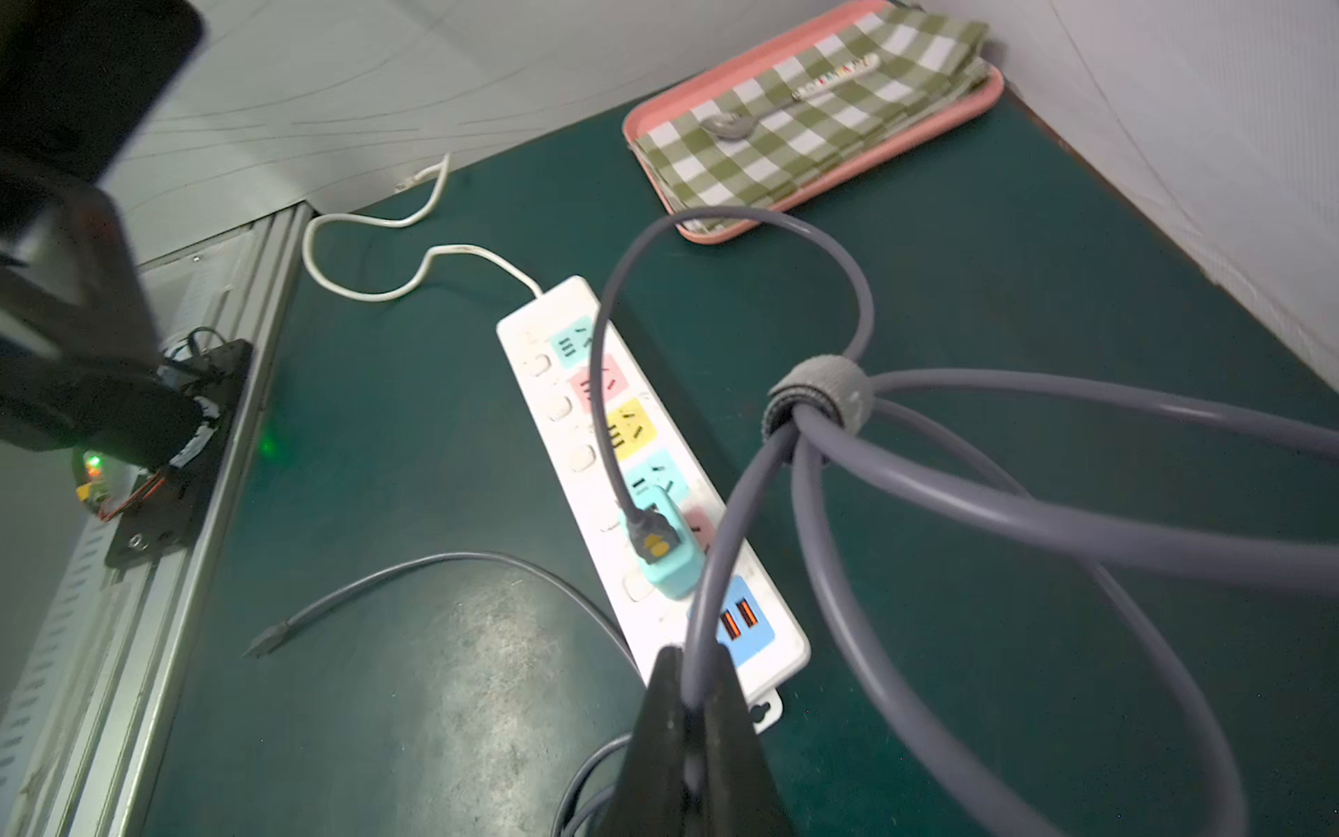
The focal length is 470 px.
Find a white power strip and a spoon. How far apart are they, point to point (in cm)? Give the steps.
White power strip: pixel (546, 333), depth ≈ 36.0 cm
Spoon: pixel (732, 126), depth ≈ 46.4 cm
Gap across the image ≈ 25.6 cm
Depth gap = 46.4 - 36.0 = 10.4 cm
Straight-line distance = √(gap across the image² + depth gap²) = √(25.6² + 10.4²) = 27.6 cm
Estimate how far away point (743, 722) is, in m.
0.073
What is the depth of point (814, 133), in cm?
44.3
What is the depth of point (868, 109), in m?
0.443
